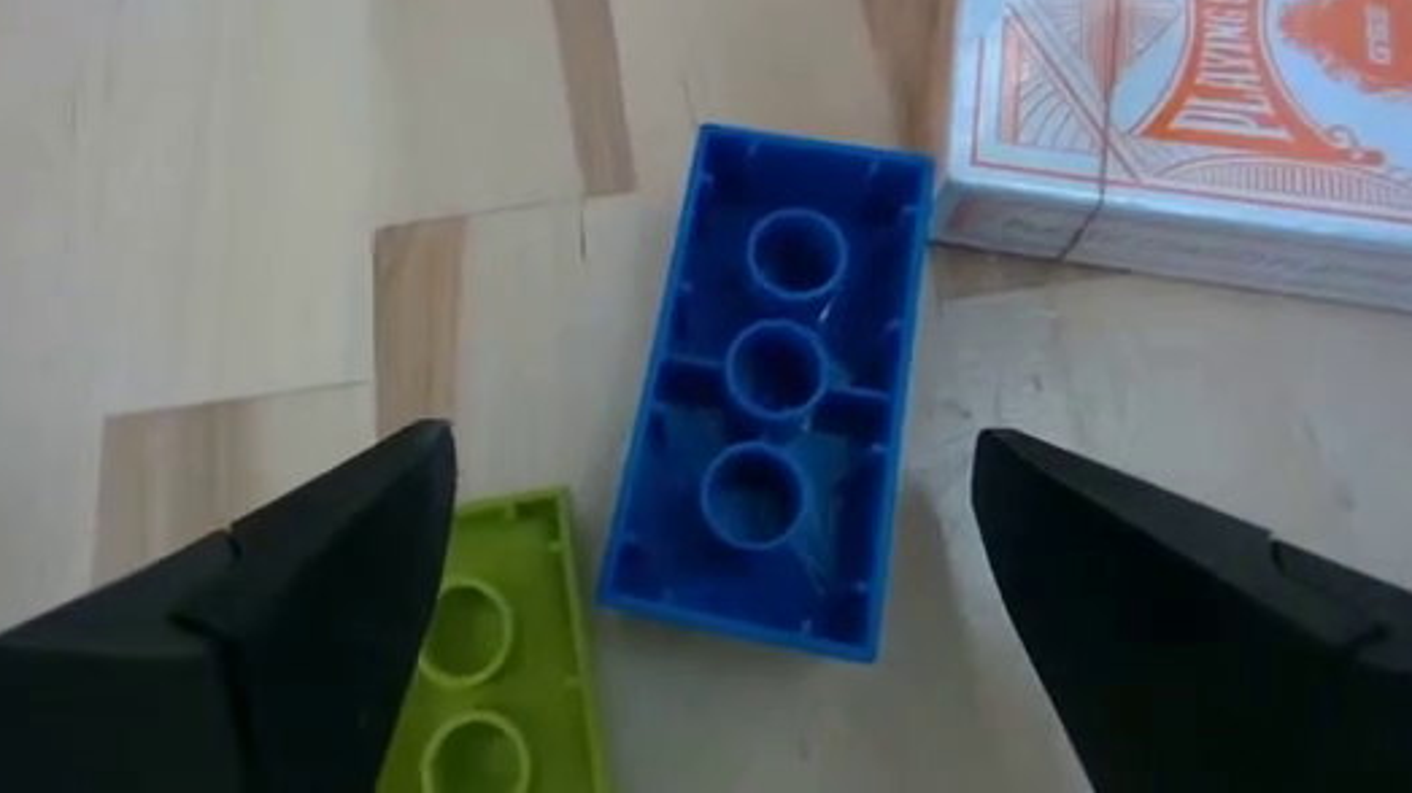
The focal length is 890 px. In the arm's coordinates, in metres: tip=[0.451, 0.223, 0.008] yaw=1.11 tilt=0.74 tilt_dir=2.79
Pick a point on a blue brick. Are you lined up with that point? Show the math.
Blue brick: pixel (770, 430)
Where the gripper would land if lowered vertically: (721, 460)
Error right in the image ~ 0.006 m
Error up in the image ~ 0.003 m
Image right, in the arm's axes = (cos(yaw), sin(yaw)) = (cos(1.11), sin(1.11)) = (0.445, 0.896)
Image up, in the arm's axes = (-sin(yaw), cos(yaw)) = (-0.896, 0.445)
Move = error right * image right + error up * image up = 0.006 * (0.445, 0.896) + 0.003 * (-0.896, 0.445) = (0.000, 0.007) m
Goal = tip + move = (0.451, 0.223) + (0.000, 0.007) = (0.451, 0.230) m
Distance to move = sqrt(0.000**2 + 0.007**2) = 0.007 m
Lined up (within 0.02 m)? 0.007 < 0.02, so yes
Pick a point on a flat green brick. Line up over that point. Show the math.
Flat green brick: pixel (479, 686)
Where the gripper would land if lowered vertically: (721, 460)
Error right in the image ~ -0.032 m
Error up in the image ~ -0.026 m
Image right, in the arm's axes = (cos(yaw), sin(yaw)) = (cos(1.11), sin(1.11)) = (0.445, 0.896)
Image up, in the arm's axes = (-sin(yaw), cos(yaw)) = (-0.896, 0.445)
Move = error right * image right + error up * image up = -0.032 * (0.445, 0.896) + (-0.026) * (-0.896, 0.445) = (0.009, -0.040) m
Goal = tip + move = (0.451, 0.223) + (0.009, -0.040) = (0.460, 0.183) m
Distance to move = sqrt(0.009**2 + (-0.040)**2) = 0.041 m
Lined up before the move (within 0.02 m)? 0.041 >= 0.02, so no
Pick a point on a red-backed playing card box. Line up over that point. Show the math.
Red-backed playing card box: pixel (1243, 66)
Where the gripper would land if lowered vertically: (721, 460)
Error right in the image ~ 0.075 m
Error up in the image ~ 0.054 m
Image right, in the arm's axes = (cos(yaw), sin(yaw)) = (cos(1.11), sin(1.11)) = (0.445, 0.896)
Image up, in the arm's axes = (-sin(yaw), cos(yaw)) = (-0.896, 0.445)
Move = error right * image right + error up * image up = 0.075 * (0.445, 0.896) + 0.054 * (-0.896, 0.445) = (-0.015, 0.091) m
Goal = tip + move = (0.451, 0.223) + (-0.015, 0.091) = (0.436, 0.314) m
Distance to move = sqrt((-0.015)**2 + 0.091**2) = 0.092 m
Lined up before the move (within 0.02 m)? 0.092 >= 0.02, so no
